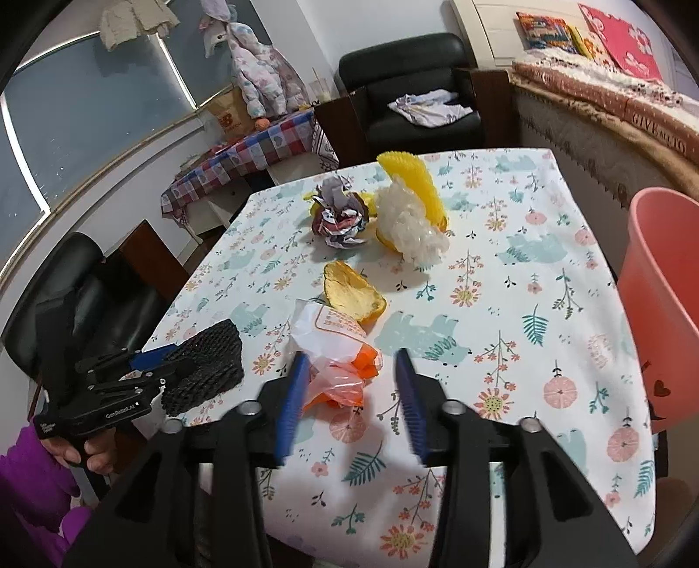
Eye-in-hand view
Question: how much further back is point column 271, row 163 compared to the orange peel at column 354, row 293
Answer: 1.089 m

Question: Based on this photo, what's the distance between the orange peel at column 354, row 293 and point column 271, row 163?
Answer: 1.355 m

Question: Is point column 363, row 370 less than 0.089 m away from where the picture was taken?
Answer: no

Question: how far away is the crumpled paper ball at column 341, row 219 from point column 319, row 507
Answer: 0.237 m

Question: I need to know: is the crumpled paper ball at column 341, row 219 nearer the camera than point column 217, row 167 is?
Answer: yes

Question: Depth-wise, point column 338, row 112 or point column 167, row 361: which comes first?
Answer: point column 167, row 361

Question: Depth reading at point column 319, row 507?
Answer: 0.115 m

